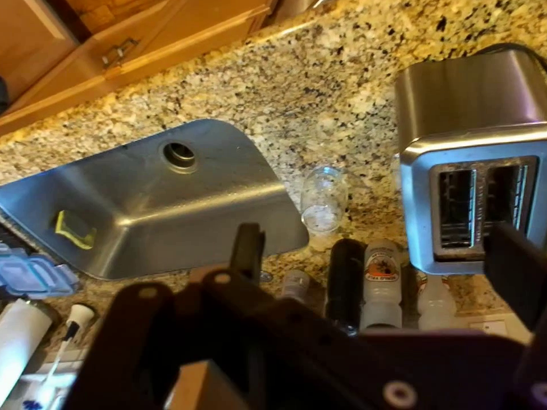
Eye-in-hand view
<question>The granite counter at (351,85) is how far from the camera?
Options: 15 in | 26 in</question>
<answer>26 in</answer>
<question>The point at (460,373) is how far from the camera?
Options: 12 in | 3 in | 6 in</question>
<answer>3 in</answer>
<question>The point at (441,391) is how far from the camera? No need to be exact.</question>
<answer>3 in.</answer>
